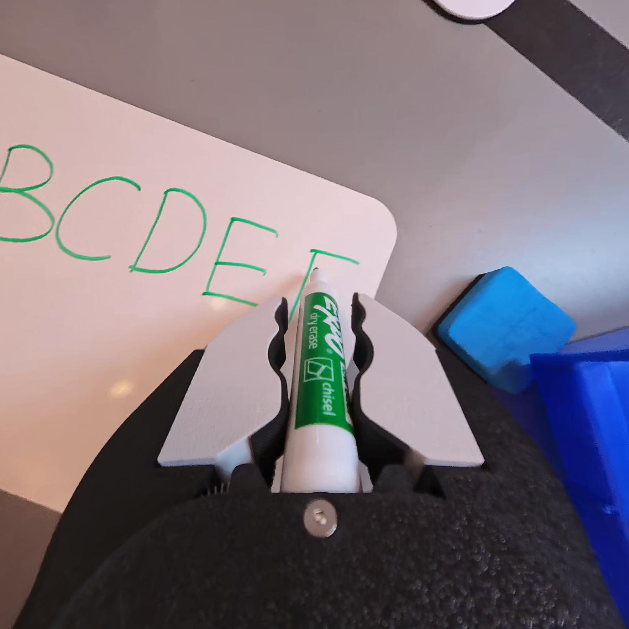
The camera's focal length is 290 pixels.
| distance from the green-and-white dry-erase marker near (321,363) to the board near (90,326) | 6.1 in |
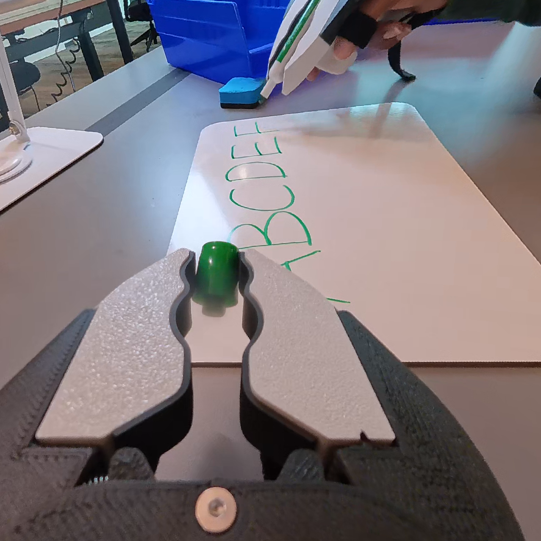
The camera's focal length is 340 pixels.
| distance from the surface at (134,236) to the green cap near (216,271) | 6.6 in |
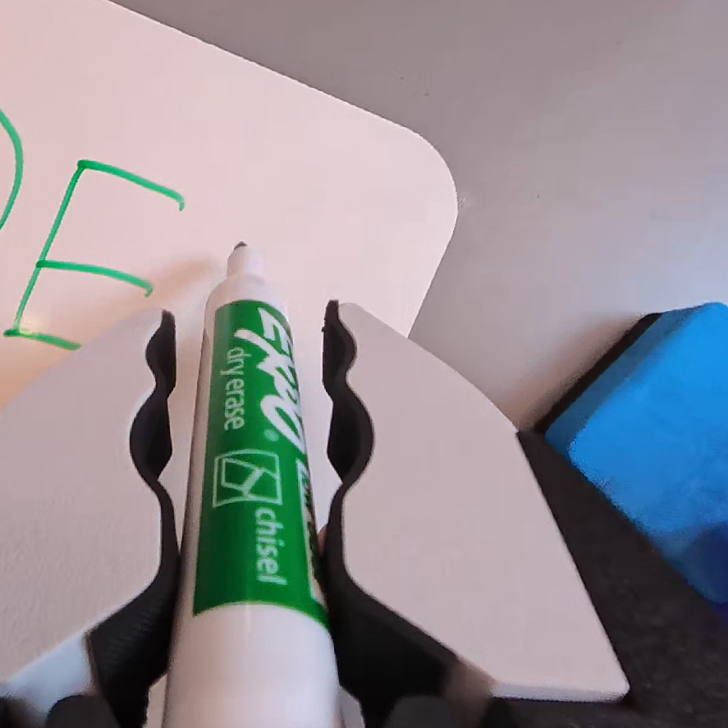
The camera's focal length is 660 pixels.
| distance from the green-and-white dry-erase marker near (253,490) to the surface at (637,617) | 1.7 in |
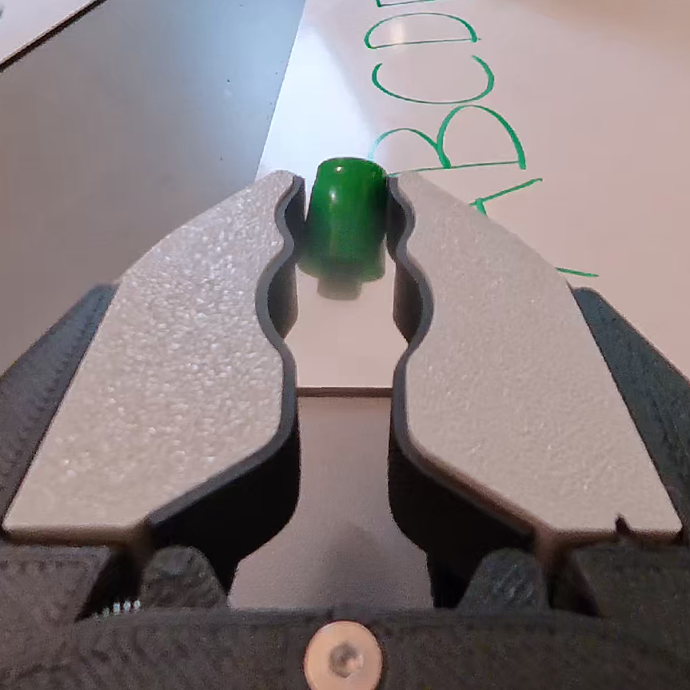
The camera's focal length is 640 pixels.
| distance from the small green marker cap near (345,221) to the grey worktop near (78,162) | 7.9 in |
